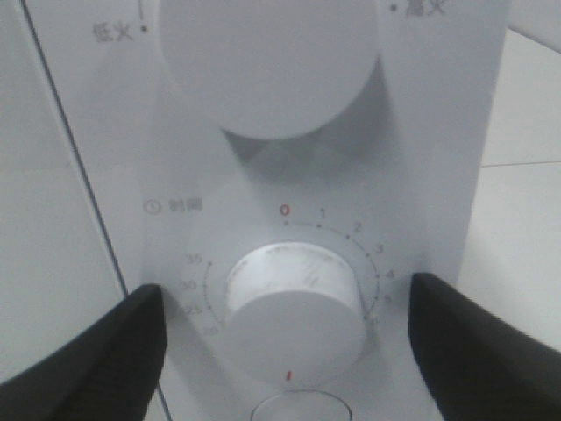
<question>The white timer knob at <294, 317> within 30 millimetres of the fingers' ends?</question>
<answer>Yes</answer>
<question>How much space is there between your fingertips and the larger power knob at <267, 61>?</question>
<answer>Close to 71 millimetres.</answer>
